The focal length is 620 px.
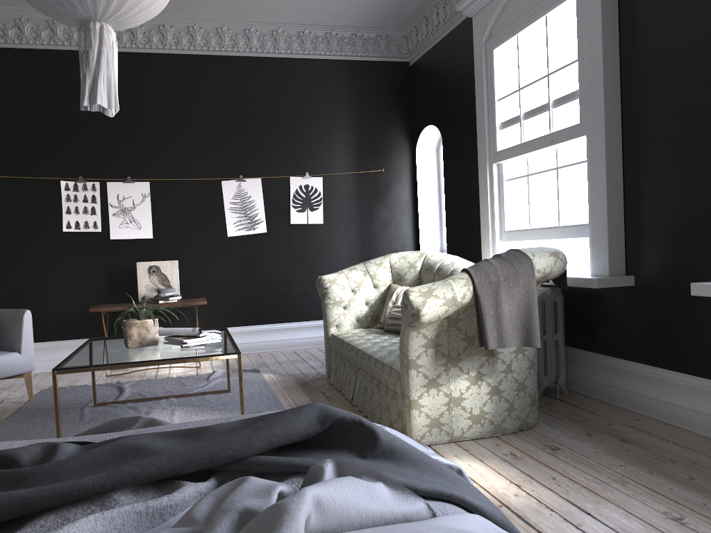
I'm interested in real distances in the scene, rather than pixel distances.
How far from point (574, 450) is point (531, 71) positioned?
3.07 meters

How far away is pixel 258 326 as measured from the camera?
7.41m

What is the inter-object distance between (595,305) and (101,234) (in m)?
5.24

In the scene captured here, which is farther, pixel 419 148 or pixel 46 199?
pixel 419 148

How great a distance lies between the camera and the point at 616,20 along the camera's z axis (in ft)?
13.4

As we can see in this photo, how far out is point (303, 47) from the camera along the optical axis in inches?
291

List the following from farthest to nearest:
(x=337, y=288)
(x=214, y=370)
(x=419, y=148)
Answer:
(x=419, y=148), (x=214, y=370), (x=337, y=288)

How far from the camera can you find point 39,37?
21.8 feet

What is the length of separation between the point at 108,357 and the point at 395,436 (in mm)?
2990

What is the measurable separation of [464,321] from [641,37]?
7.08 ft

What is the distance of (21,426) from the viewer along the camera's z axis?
177 inches

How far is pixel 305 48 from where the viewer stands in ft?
24.3

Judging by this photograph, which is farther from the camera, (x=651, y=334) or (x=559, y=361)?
(x=559, y=361)

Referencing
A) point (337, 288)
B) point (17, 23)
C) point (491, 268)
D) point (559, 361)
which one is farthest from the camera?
point (17, 23)

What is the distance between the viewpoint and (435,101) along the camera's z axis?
280 inches

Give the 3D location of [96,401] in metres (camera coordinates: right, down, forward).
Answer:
(-2.10, 1.00, 5.00)

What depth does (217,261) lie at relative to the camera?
7262 mm

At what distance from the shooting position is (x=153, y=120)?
702 centimetres

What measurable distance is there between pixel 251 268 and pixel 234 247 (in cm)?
33

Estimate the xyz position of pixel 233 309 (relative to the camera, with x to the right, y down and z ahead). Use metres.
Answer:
(-1.45, 0.37, 7.33)

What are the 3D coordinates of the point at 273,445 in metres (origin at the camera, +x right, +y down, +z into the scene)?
(-0.18, 0.37, 1.36)

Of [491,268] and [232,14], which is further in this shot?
[232,14]

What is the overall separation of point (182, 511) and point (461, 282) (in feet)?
7.97
